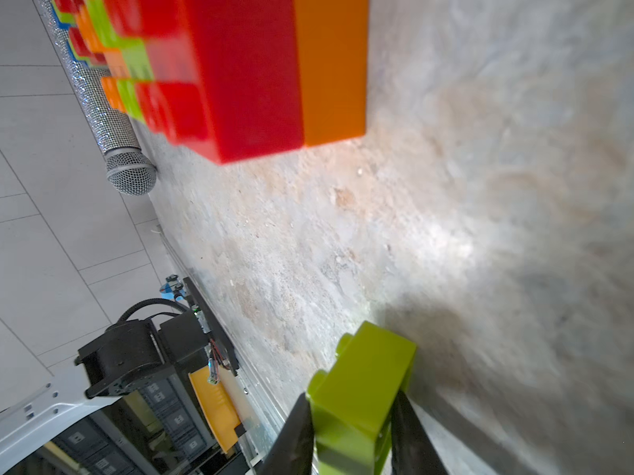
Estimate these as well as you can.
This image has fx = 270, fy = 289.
Input: For alignment with the orange-lime-red slab near (258, 82), is a left correction of the hand required? Answer yes or no.
Output: Yes
Input: I'd like to know the vertical offset, gripper frame, from my fingers' line to the orange-lime-red slab near (258, 82). Report lengths in cm. No need to be exact. Just the number. Positive means down.
Output: -9
Input: How should I move — left/right, up/down — so the gripper aims at the lime brick near (361, 390) in cm? No need to be exact. Just the number. Positive means right and down.
Output: [+0, -2]
